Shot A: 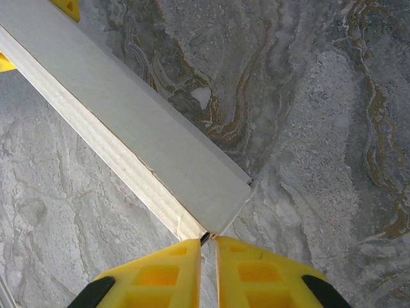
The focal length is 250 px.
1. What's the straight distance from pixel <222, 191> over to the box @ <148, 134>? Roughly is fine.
4cm
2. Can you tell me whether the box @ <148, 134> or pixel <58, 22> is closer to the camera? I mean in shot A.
the box @ <148, 134>
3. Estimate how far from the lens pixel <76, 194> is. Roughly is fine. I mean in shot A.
26cm
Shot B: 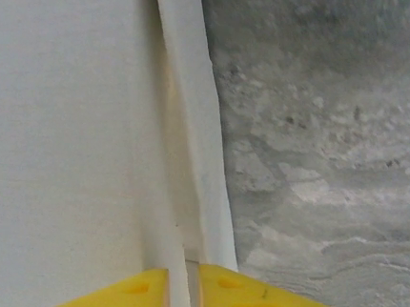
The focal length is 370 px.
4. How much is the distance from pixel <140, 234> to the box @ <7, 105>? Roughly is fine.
6cm
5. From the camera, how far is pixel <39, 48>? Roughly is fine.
11cm
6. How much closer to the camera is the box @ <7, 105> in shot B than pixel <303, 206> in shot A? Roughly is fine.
9cm
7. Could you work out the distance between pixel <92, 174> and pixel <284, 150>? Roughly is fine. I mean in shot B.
6cm
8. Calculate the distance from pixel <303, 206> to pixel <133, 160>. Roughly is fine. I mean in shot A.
16cm
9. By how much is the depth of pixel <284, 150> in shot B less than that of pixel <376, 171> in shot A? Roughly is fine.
9cm
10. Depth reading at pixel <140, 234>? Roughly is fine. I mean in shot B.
12cm
